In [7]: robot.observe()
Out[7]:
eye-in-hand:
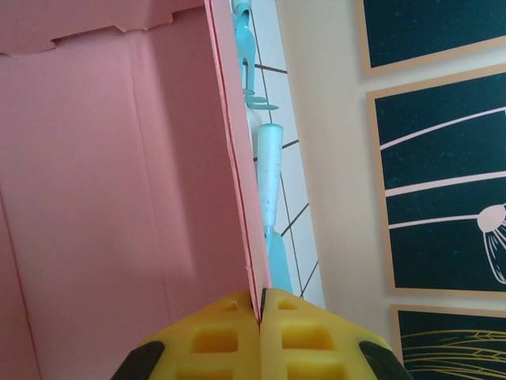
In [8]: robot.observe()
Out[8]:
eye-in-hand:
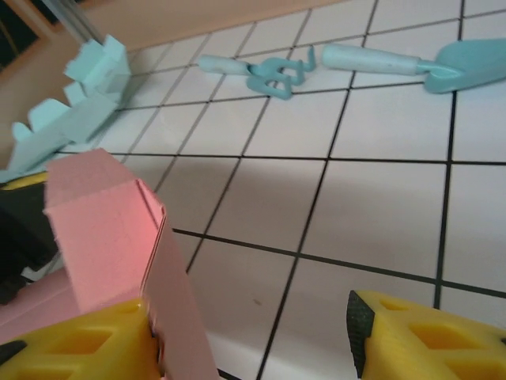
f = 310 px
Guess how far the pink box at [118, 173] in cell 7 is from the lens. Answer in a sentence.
It's roughly 10.9 centimeters from the lens.
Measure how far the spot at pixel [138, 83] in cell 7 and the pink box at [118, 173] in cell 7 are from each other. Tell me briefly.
Somewhere around 3.1 centimeters.
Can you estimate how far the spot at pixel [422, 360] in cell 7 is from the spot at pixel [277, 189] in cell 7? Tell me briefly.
Best guess: 45.0 centimeters.
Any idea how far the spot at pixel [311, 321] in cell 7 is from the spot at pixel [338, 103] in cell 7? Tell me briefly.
Around 45.0 centimeters.
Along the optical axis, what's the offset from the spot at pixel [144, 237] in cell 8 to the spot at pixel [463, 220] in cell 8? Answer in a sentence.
The spot at pixel [463, 220] in cell 8 is 8.7 centimeters farther back.
